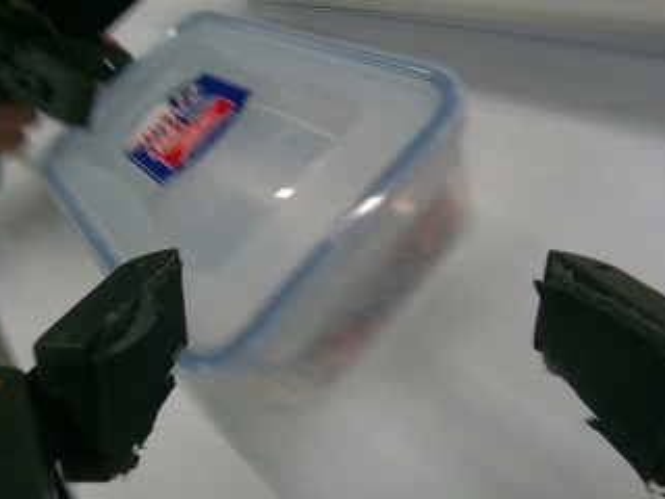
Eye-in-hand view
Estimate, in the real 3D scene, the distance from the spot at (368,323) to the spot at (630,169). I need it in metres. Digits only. 0.117
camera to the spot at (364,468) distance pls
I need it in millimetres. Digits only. 161
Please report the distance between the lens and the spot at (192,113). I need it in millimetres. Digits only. 187
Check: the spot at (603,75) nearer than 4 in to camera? no
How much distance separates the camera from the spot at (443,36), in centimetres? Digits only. 25.6
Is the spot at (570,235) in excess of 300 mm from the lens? no
